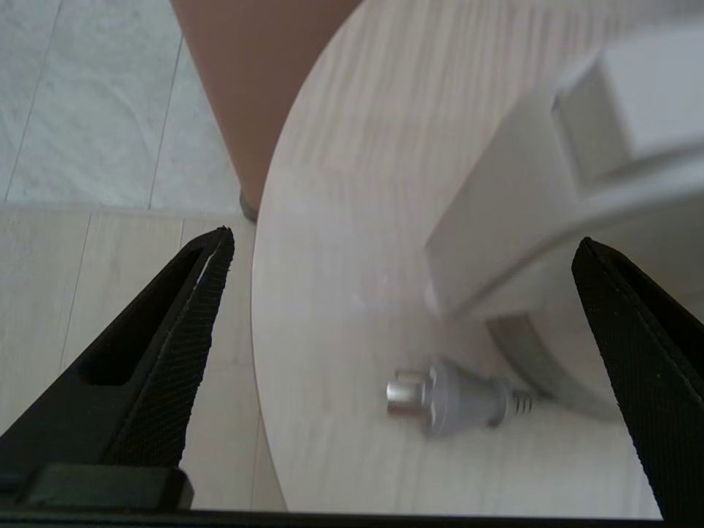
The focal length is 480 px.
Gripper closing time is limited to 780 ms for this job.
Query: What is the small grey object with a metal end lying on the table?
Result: It is an electrical plug.
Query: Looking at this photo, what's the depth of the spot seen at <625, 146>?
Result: 77 mm
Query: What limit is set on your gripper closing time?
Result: The gripper closing time is limited to 780 ms.
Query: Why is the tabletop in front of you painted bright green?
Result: It isn't green; it's pale wood-coloured.
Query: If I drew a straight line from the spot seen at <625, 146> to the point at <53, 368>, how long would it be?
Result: 1115 mm
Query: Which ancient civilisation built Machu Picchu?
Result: The Inca
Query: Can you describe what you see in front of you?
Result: I'm looking down at a pale, round-edged tabletop between my two black gripper fingers. A blurry whitish object takes up the right side, with a grey item that has metal contacts near it. Beyond the table edge there is a brownish-pink piece of furniture and a light floor.
